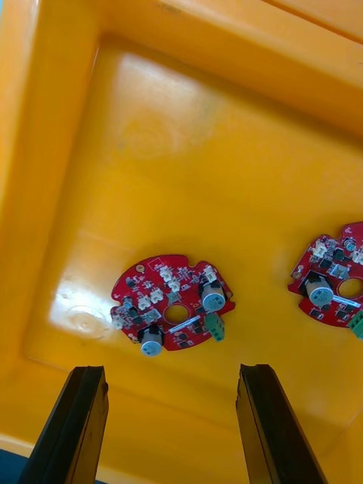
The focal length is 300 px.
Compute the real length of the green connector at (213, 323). 21 mm
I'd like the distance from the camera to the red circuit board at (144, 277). 219 mm
